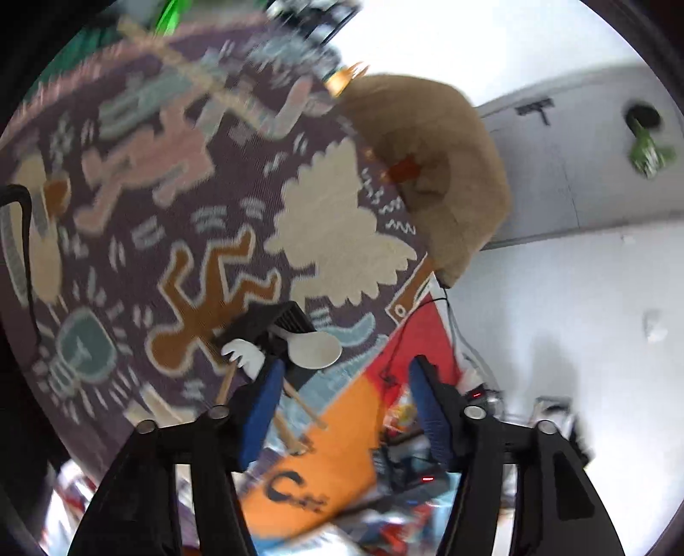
Query: closer one? the spot at pixel (272, 203) / the spot at pixel (558, 343)
[A] the spot at pixel (272, 203)
[B] the spot at pixel (558, 343)
Result: [A] the spot at pixel (272, 203)
Query: Calculate the distance from the spot at pixel (272, 203) to the spot at pixel (558, 343).
[A] 15.7in
[B] 24.5in
[C] 59.3in
[D] 38.1in
Result: [D] 38.1in
Query: How far off is the spot at pixel (473, 347) from whoever took this picture?
[A] 26.7in
[B] 18.8in
[C] 38.0in
Result: [C] 38.0in
Query: how much behind the spot at pixel (221, 495) is the spot at pixel (543, 161)
[A] 17.9in
[B] 37.8in
[C] 8.5in
[D] 4.0in
Result: [B] 37.8in
Query: I need to know which is nearer the camera, the spot at pixel (226, 86) or the spot at pixel (454, 447).
[A] the spot at pixel (226, 86)
[B] the spot at pixel (454, 447)
Result: [B] the spot at pixel (454, 447)
Query: Please compute the straight-line distance between the spot at pixel (473, 347) and the spot at pixel (543, 161).
[A] 43.7in
[B] 88.4in
[C] 21.6in
Result: [A] 43.7in
